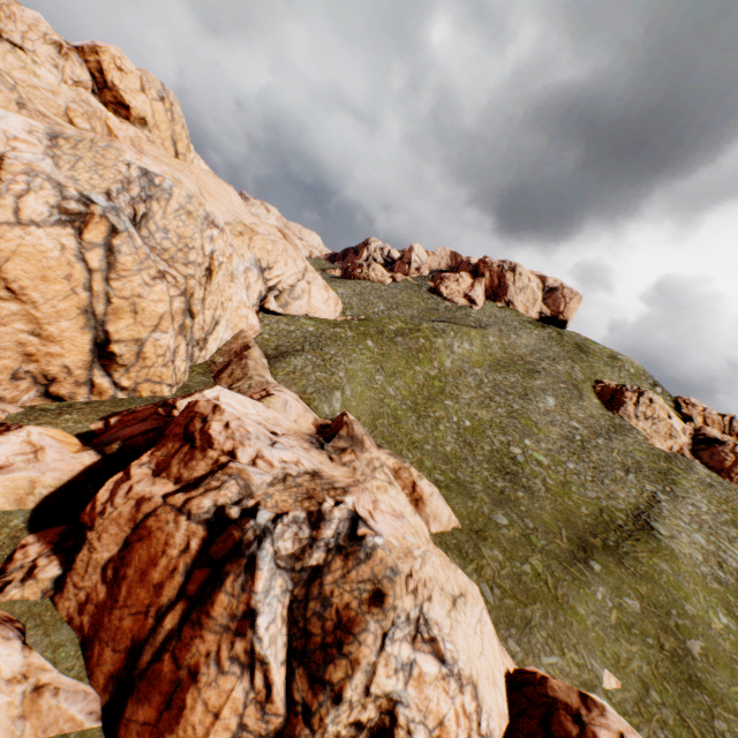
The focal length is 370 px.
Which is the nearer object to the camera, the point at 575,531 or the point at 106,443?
the point at 106,443

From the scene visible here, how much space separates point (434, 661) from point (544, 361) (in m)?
63.8

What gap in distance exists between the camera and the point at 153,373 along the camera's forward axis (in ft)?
83.8

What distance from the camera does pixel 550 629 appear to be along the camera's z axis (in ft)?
63.7

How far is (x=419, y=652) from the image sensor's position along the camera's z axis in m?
11.2

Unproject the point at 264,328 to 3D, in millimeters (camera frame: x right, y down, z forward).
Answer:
(-11295, -4431, 39938)

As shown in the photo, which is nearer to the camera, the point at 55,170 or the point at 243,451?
the point at 243,451

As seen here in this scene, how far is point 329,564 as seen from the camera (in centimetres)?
1265

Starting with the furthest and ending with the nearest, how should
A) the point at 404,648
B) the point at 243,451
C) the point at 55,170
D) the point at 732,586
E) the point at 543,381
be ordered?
the point at 543,381, the point at 732,586, the point at 55,170, the point at 243,451, the point at 404,648

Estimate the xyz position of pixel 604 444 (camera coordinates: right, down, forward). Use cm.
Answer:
(2988, 957, 4675)

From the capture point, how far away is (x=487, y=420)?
43594mm

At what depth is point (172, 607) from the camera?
37.8 feet

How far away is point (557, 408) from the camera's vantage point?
52.2 metres

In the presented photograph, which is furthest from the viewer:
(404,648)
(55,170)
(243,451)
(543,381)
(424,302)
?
(424,302)

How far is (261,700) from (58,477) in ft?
44.5

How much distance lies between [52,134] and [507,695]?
111 ft

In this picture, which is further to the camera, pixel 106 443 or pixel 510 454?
pixel 510 454

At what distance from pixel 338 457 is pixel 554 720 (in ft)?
50.2

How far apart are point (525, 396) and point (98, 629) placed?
165 ft

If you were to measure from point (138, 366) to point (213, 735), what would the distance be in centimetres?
2106

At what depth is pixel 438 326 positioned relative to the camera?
2197 inches

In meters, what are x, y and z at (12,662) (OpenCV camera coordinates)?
(-10.21, 8.39, 10.55)

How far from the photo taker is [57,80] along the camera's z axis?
28.6 m
